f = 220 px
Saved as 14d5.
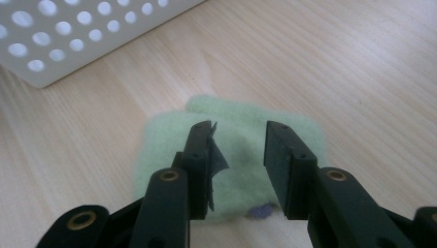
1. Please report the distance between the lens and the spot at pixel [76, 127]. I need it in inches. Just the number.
6.3
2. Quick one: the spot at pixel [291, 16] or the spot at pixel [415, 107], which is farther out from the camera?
spot at pixel [291, 16]
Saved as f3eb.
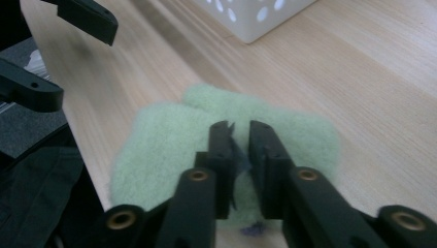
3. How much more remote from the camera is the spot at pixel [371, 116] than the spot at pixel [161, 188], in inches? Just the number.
1.3
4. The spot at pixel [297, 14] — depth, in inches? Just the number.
6.9
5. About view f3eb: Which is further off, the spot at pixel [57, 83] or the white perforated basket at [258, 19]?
spot at pixel [57, 83]
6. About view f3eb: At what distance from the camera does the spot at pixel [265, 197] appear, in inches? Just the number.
2.8
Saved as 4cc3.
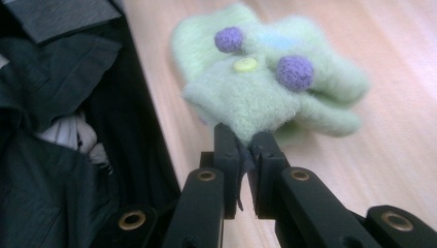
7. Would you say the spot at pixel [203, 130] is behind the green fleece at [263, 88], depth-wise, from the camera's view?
Yes.
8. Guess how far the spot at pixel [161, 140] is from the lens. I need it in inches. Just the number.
9.9
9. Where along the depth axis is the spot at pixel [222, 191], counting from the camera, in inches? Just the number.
2.4
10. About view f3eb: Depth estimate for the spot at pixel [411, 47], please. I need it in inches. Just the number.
5.7
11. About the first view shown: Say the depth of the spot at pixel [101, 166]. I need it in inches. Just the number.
5.9
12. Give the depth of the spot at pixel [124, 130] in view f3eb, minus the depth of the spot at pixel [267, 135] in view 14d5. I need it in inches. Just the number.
2.0
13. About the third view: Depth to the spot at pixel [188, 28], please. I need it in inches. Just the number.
6.3
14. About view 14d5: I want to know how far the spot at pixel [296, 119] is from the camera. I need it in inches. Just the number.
6.4
